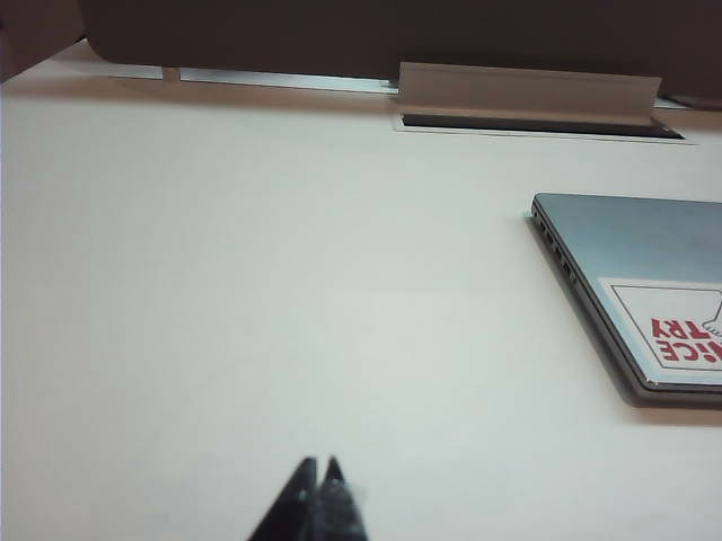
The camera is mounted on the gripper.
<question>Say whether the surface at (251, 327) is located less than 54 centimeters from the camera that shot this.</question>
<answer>yes</answer>
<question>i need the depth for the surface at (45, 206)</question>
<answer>Approximately 42.6 centimeters.</answer>
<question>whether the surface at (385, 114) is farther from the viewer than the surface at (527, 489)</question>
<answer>yes</answer>
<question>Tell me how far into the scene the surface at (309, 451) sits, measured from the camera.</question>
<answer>About 25.1 centimeters from the camera.</answer>
